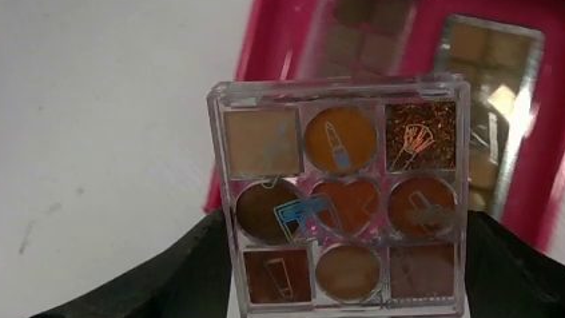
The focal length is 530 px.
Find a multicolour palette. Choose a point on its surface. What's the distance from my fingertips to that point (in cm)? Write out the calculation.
Where the fingertips would meet: pixel (348, 226), depth ≈ 14.9 cm
Multicolour palette: pixel (343, 174), depth ≈ 13.8 cm
Forward = object depth - fingertip depth = 13.8 - 14.9 = -1.1 cm
Right of the fingertips ≈ -0.1 cm
Down from the fingertips ≈ -1.5 cm
Total distance = √(forward² + right² + down²) = √((-1.1)² + (-0.1)² + (-1.5)²) = 1.9 cm
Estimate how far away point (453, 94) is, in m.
0.132
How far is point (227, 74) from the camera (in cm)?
31.6
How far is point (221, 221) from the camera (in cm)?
13.6
